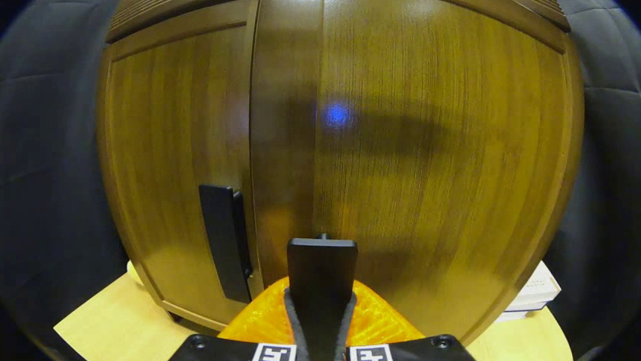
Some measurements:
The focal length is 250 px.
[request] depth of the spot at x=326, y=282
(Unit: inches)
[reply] About 4.2 in.
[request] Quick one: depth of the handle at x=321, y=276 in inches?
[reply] About 4.2 in.
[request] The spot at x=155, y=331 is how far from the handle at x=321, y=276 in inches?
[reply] About 19.4 in.
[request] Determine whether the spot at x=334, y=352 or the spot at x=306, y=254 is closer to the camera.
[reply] The spot at x=334, y=352.
